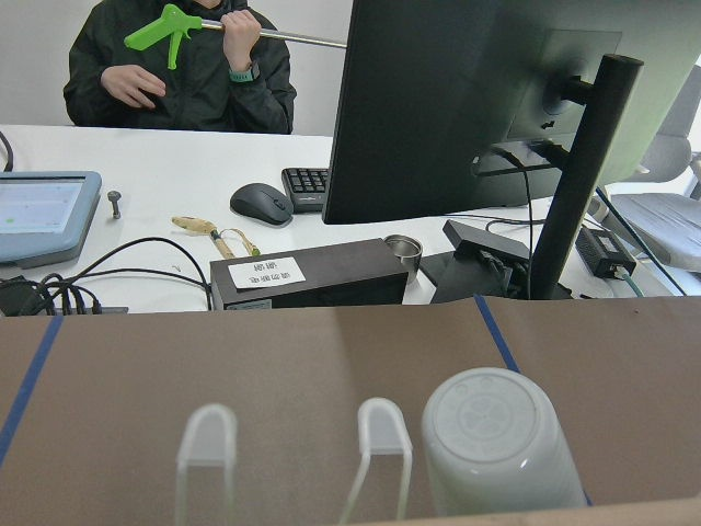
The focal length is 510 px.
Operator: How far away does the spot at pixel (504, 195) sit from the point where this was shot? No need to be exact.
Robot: Roughly 0.65 m.
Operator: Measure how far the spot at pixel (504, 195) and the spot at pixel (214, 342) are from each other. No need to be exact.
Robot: Just about 0.41 m.
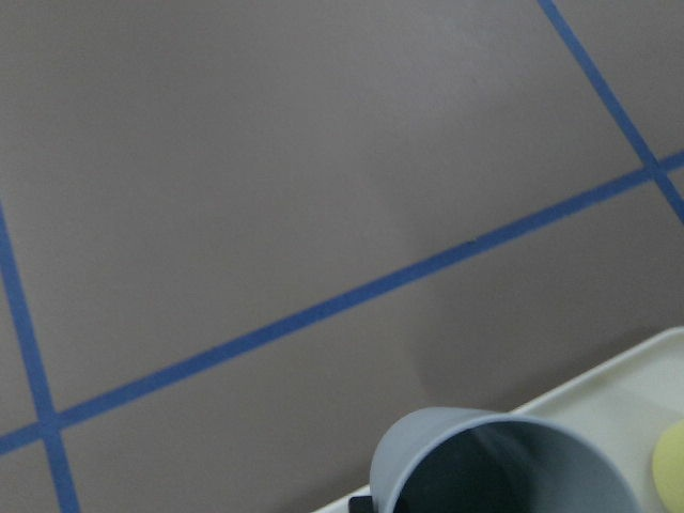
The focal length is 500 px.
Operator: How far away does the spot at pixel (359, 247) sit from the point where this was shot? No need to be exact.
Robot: Roughly 0.31 m.
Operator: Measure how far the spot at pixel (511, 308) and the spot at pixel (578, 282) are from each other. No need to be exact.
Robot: Just about 0.05 m.
